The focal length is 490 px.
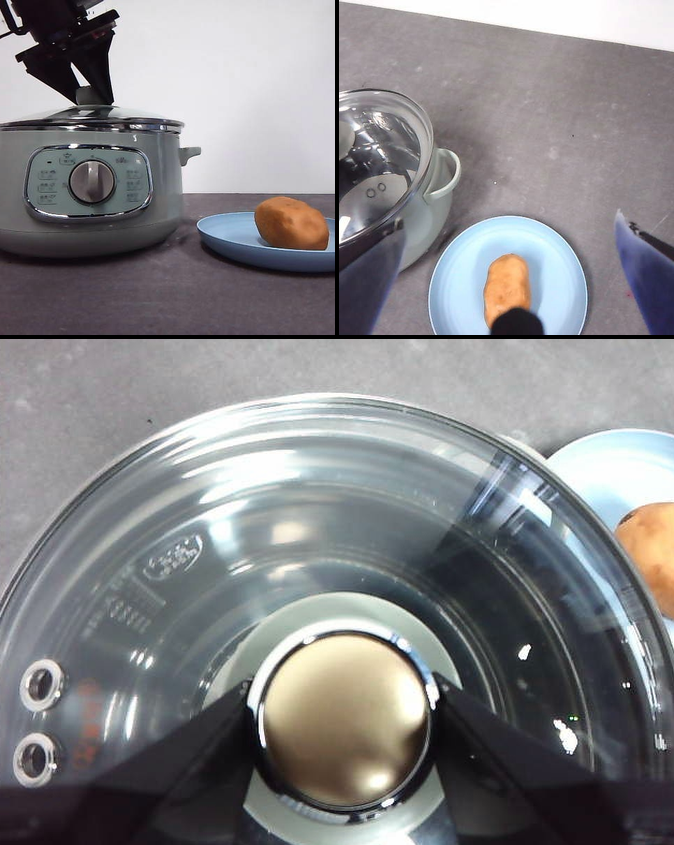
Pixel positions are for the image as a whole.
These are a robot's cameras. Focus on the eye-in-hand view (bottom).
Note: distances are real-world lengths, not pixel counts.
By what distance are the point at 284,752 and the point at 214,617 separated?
0.230 ft

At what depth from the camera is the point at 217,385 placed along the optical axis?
36.5cm

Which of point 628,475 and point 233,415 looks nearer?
point 233,415

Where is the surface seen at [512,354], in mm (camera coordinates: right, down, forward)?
(138, -187, 384)

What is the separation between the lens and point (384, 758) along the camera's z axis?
0.333 ft

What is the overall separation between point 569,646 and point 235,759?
0.105 metres

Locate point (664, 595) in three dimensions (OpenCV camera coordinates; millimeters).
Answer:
(196, 2, 292)

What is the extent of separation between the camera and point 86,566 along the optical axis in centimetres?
14.8

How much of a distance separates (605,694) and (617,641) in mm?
16

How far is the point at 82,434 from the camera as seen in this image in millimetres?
351

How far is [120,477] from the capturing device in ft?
0.481

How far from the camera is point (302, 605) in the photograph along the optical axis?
0.408ft

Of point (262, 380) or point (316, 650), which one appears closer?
point (316, 650)

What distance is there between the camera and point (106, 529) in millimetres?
149

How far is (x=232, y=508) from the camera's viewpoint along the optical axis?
6.14 inches

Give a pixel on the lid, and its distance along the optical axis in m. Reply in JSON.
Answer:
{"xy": [316, 515], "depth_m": 0.160}

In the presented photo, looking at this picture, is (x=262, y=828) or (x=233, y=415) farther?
(x=233, y=415)

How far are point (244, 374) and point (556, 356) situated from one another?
244mm
